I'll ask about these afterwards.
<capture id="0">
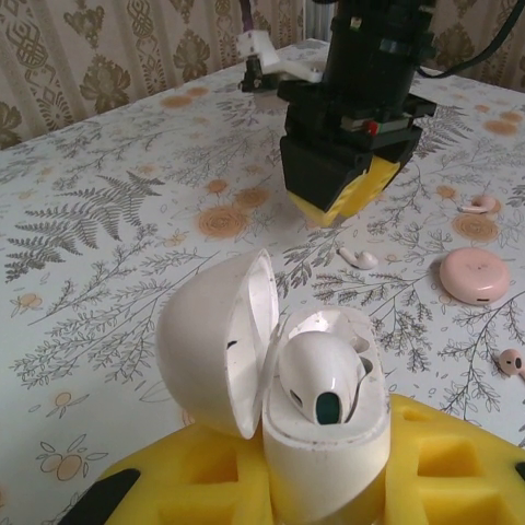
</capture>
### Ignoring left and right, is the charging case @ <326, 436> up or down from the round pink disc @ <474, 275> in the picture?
Down.

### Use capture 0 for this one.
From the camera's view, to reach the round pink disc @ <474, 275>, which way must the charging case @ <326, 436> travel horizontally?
Right.

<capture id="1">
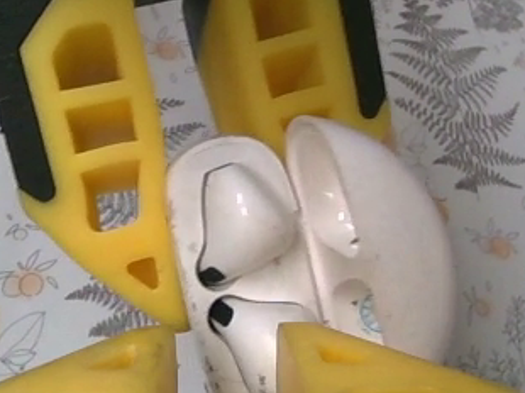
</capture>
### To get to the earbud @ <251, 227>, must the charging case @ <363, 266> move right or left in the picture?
Left.

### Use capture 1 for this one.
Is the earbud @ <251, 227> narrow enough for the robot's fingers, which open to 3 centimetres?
Yes.

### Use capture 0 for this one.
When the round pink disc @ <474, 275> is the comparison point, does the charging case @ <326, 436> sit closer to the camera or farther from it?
Closer.

